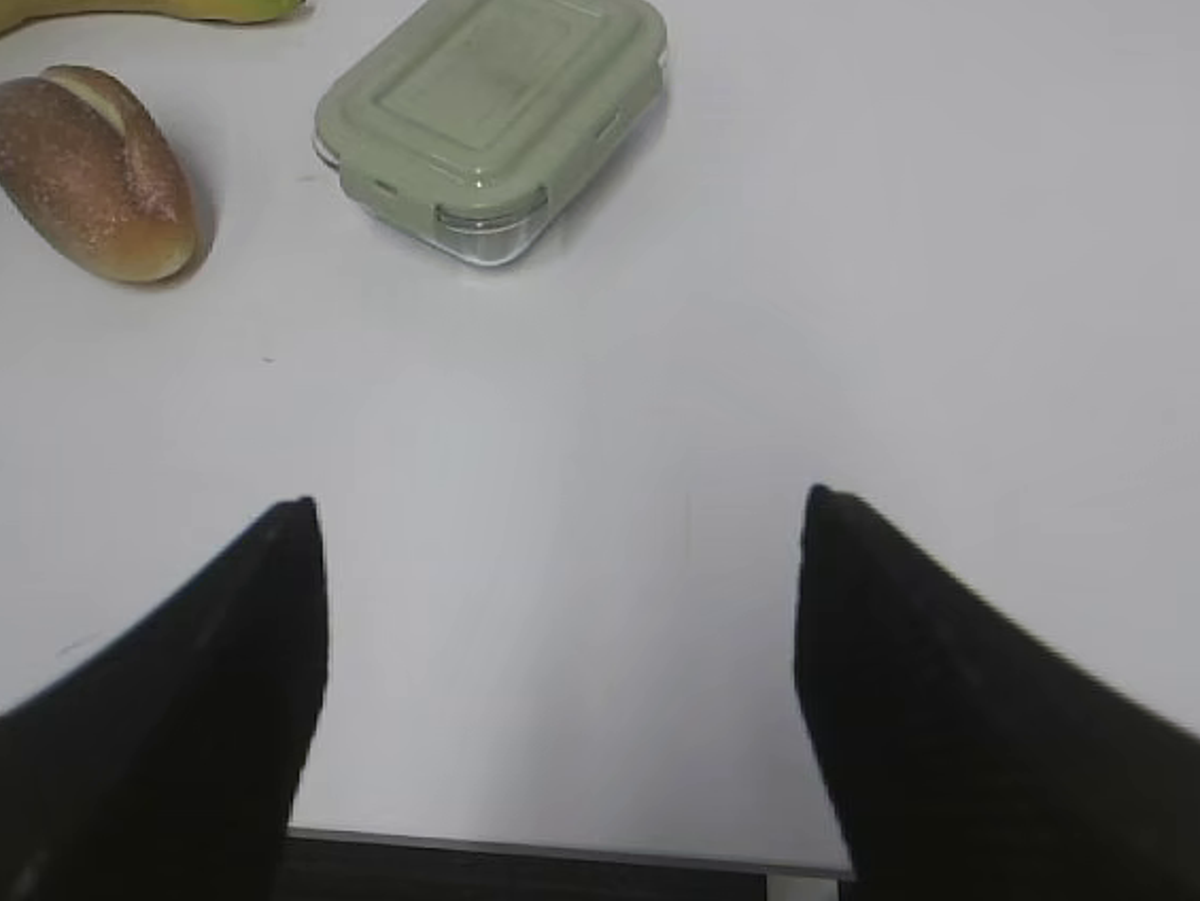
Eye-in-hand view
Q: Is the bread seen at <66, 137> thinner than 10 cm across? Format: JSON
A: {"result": true}
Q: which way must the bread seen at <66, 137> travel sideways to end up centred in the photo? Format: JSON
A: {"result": "right"}
